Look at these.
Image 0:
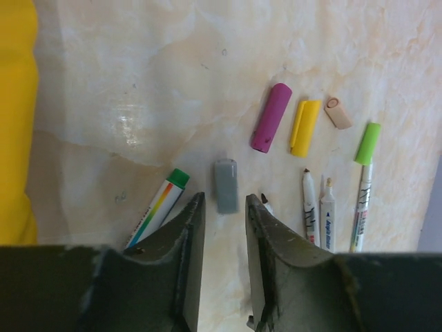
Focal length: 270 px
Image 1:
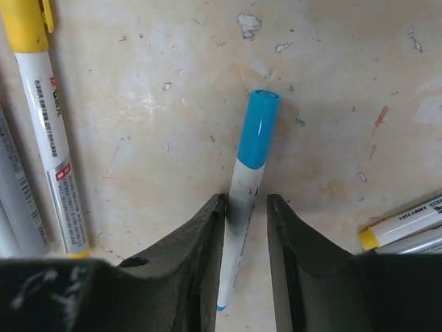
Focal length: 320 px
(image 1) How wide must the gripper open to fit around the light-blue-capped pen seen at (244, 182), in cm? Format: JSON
{"value_cm": 1.2}
